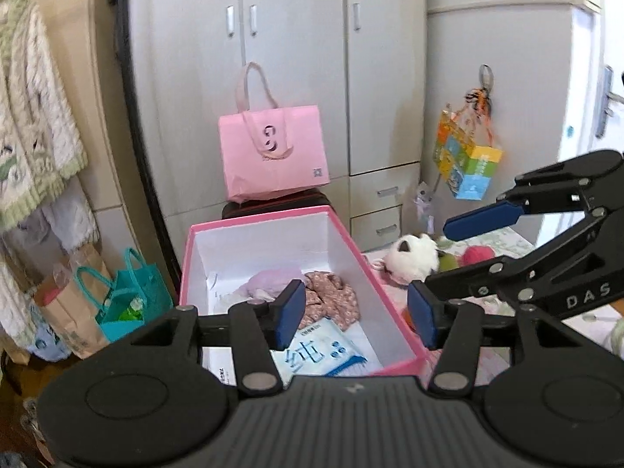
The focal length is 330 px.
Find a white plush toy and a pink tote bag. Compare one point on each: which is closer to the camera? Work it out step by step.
White plush toy: at (411, 259), depth ≈ 44.5 cm
Pink tote bag: at (273, 151), depth ≈ 93.8 cm
Comparison: 44.5 < 93.8
Closer to the camera: white plush toy
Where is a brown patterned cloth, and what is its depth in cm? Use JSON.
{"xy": [328, 297], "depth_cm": 40.8}
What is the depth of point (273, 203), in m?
0.978
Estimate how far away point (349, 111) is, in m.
1.120
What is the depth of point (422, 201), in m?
1.338
